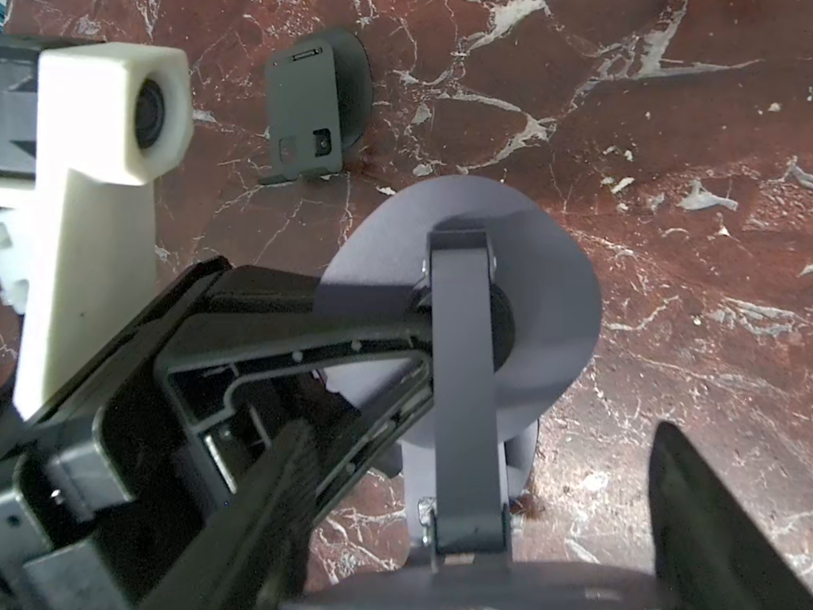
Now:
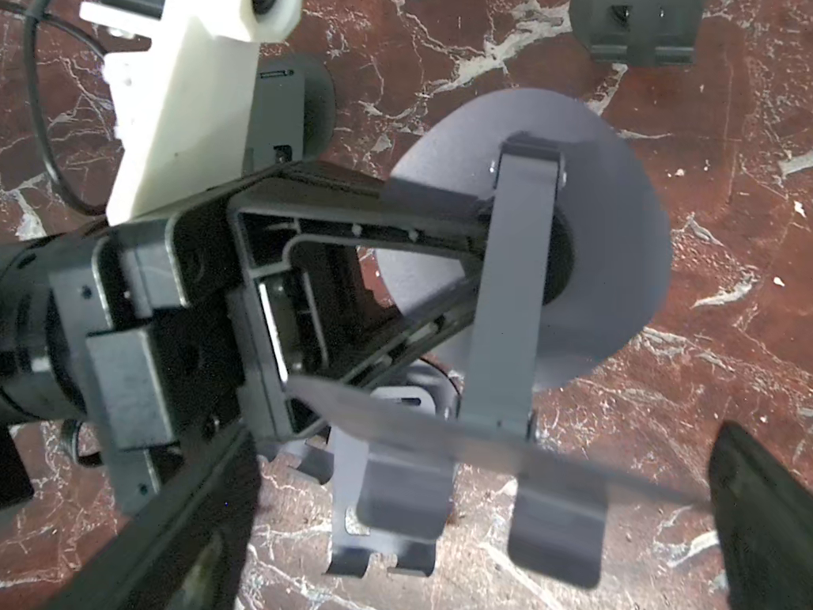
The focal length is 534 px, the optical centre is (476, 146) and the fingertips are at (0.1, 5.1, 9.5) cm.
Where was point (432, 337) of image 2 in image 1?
[392, 431]
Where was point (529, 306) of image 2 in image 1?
[481, 384]
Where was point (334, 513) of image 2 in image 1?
[409, 503]
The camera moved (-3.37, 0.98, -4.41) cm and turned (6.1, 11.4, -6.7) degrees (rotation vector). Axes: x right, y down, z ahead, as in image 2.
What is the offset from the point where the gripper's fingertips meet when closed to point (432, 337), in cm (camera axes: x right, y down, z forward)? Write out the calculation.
Same point in image 1: (392, 431)
Lens distortion: small
Without the rotation = (392, 431) rotated by (-6.1, -11.4, 6.7) degrees = (226, 510)
Shift in x = 226 - 432 = -206 px
Pixels from centre = 226 - 476 = -250 px
Depth = (focal length × move right - pixels from centre × move ahead) / shift = (534 × (-3.37) - (-250) × (-4.41)) / (-206) = (-1799.58 - 1102.5) / (-206) = -2902.08 / (-206) = 14.1 cm
Right of the camera ≈ -1.2 cm
Down from the camera ≈ 4.7 cm
From the fingertips = (right, down, depth) - fingertips = (-1.2, 4.7, 14.1) - (0.1, 5.1, 9.5) = (-1.3, -0.4, 4.6) cm
Between the fingers? no
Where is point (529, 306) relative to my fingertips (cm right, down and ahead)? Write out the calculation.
Same point in image 1: (481, 384)
Lens distortion: small
Without the rotation = (481, 384) rotated by (-6.1, -11.4, 6.7) degrees = (337, 455)
Shift in x = 337 - 529 = -192 px
Pixels from centre = 337 - 476 = -139 px
Depth = (focal length × move right - pixels from centre × move ahead) / shift = (534 × (-3.37) - (-139) × (-4.41)) / (-192) = (-1799.58 - 612.99) / (-192) = -2412.57 / (-192) = 12.6 cm
Right of the camera ≈ 1.2 cm
Down from the camera ≈ 3.5 cm
From the fingertips = (right, down, depth) - fingertips = (1.2, 3.5, 12.6) - (0.1, 5.1, 9.5) = (1.1, -1.6, 3.1) cm
Between the fingers? no
